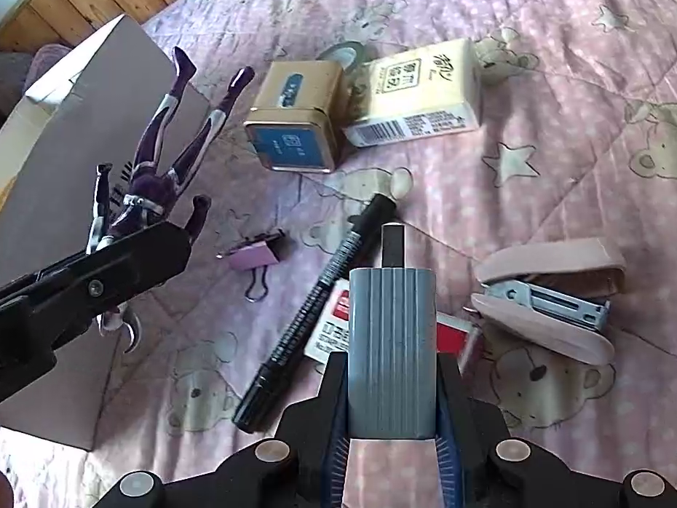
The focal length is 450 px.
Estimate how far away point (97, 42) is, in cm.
29.0
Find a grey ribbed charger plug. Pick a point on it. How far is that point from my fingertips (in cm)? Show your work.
Where the fingertips would meet: pixel (393, 373), depth ≈ 12.9 cm
Grey ribbed charger plug: pixel (391, 346), depth ≈ 10.4 cm
Forward = object depth - fingertip depth = 10.4 - 12.9 = -2.5 cm
Right of the fingertips ≈ -0.1 cm
Down from the fingertips ≈ -1.4 cm
Total distance = √(forward² + right² + down²) = √((-2.5)² + (-0.1)² + (-1.4)²) = 2.9 cm
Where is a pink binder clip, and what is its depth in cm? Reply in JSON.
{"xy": [255, 255], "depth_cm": 24.0}
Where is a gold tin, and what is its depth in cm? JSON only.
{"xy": [291, 120], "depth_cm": 22.6}
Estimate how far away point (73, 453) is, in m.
0.239
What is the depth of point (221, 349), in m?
0.229
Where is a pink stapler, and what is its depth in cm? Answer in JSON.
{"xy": [550, 302], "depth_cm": 15.6}
